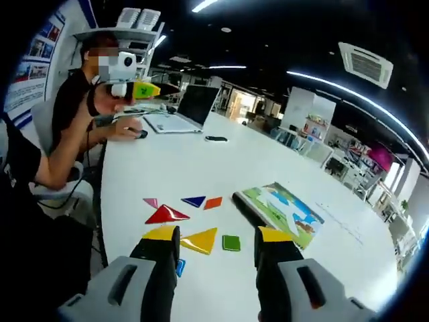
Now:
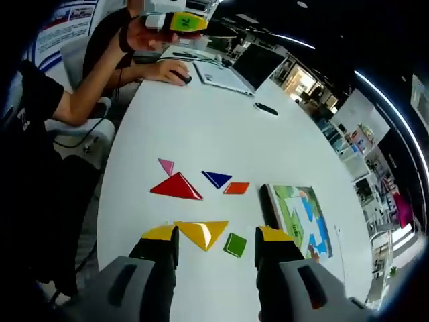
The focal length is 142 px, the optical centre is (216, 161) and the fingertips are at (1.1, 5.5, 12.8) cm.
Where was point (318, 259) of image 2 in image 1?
[311, 229]
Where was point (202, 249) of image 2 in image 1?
[203, 254]
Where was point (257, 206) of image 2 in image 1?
[235, 209]
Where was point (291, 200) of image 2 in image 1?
[262, 196]
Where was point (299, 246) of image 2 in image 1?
[286, 226]
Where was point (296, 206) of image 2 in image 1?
[269, 199]
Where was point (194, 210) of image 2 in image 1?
[186, 227]
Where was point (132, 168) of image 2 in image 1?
[124, 210]
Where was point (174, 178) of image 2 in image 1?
[161, 209]
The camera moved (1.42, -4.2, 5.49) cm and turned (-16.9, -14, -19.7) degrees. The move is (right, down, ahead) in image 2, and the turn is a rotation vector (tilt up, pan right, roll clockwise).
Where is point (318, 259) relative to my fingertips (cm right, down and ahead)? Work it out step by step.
Match in image 1: (311, 229)
Lens distortion: too large to triangulate
Depth by eye ~ 18.3 cm
Right of the camera ~ 21.4 cm
Down from the camera ~ 20.4 cm
From the fingertips = (right, down, depth) - fingertips = (21.4, 20.4, 18.3) - (1.1, 5.5, 12.8) = (20.3, 14.9, 5.5) cm
Would the fingertips close on that exact spot? no
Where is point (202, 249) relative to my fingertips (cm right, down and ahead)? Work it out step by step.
Match in image 1: (203, 254)
Lens distortion: significant, but it mostly cancels in the depth
Corrected for the turn = (203, 254) rotated by (16.9, 14, 19.7) degrees = (217, 200)
Disparity in y = 200 - 249 = -49 px
Pixels from centre = 200 - 161 = 39 px
Depth = (focal length * move down - pixels from centre * move ahead) / disparity = (142 * (-4.2) - 39 * 5.49) / (-49) = (-596.4 - 214.11) / (-49) = -810.51 / (-49) = 16.5 cm
Right of the camera ~ -2.0 cm
Down from the camera ~ 11.9 cm
From the fingertips = (right, down, depth) - fingertips = (-2.0, 11.9, 16.5) - (1.1, 5.5, 12.8) = (-3.1, 6.4, 3.7) cm
Would the fingertips close on that exact spot? no
